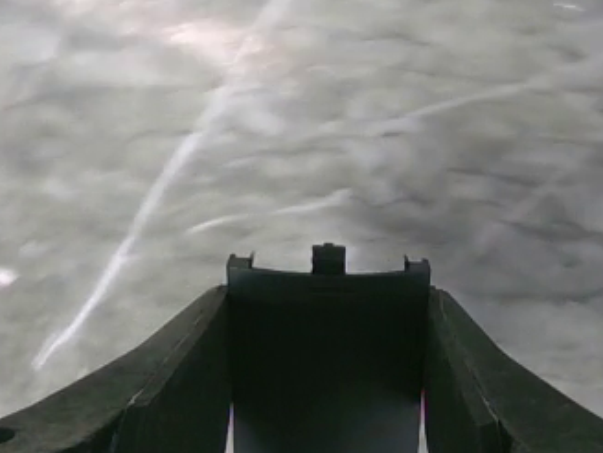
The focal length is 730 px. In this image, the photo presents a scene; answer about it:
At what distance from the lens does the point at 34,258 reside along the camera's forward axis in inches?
8.39

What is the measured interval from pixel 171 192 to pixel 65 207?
3.3 centimetres

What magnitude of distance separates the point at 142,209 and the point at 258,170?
0.04 m

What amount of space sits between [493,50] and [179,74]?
0.07 m

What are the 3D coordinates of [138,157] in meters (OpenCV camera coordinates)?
(-0.042, -0.018, 0.190)

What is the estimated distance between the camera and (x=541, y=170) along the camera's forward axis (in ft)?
0.54

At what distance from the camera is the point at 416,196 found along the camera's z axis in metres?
0.18

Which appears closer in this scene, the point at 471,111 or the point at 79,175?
the point at 471,111

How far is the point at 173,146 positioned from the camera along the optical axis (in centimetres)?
18.6

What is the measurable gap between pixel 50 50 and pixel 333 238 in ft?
0.28

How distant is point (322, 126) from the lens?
17.4cm

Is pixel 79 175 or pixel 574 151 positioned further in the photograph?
pixel 79 175

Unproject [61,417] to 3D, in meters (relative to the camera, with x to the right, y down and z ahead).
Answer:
(-0.027, 0.021, 0.084)

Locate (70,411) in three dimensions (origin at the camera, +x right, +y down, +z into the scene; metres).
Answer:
(-0.026, 0.021, 0.085)

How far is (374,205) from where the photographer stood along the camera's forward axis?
180mm

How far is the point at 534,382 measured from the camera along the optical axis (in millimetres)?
92

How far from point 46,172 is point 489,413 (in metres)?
0.15

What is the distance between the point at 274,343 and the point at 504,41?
0.08 m

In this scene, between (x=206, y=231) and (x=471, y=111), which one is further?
(x=206, y=231)

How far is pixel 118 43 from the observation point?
0.580 ft

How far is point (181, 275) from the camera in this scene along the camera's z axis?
0.668ft
